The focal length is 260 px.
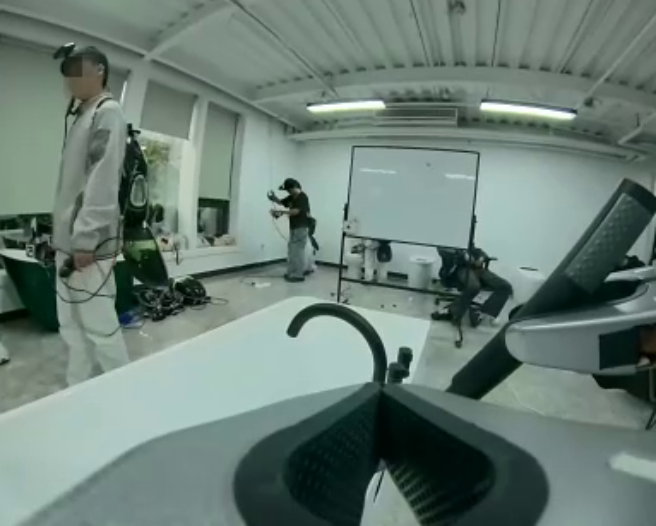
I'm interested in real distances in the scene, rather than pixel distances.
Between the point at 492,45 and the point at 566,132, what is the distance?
225.0cm

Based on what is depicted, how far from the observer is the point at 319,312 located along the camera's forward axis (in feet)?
1.45

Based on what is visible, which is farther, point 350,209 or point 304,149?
point 304,149

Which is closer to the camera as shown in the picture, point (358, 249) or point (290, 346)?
point (290, 346)

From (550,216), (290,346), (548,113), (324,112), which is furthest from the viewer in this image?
(324,112)

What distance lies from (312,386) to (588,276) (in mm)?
734

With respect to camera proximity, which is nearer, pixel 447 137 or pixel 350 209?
pixel 350 209

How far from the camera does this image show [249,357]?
33.10 inches

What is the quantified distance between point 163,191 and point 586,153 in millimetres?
6162

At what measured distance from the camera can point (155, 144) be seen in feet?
9.36

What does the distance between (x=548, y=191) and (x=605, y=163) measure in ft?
3.70

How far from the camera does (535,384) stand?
1299 millimetres

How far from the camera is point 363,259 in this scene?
3645 millimetres

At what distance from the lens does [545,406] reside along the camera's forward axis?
1085 millimetres

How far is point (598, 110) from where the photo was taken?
1844 millimetres

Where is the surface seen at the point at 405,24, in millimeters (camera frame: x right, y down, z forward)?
(598, -2158, 1770)

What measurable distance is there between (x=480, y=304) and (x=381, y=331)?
81.12 inches

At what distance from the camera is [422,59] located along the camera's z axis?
2.26m

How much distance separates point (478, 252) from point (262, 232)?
3.42 meters

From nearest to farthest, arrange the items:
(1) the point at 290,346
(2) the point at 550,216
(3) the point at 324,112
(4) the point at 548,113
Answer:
(1) the point at 290,346, (4) the point at 548,113, (2) the point at 550,216, (3) the point at 324,112

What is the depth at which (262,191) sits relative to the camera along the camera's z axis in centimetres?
435.7

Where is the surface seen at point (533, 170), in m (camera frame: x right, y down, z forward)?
(3.130, -1.472, 3.117)

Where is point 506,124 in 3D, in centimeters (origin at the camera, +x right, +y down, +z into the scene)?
(277.6, -227.8, 324.8)
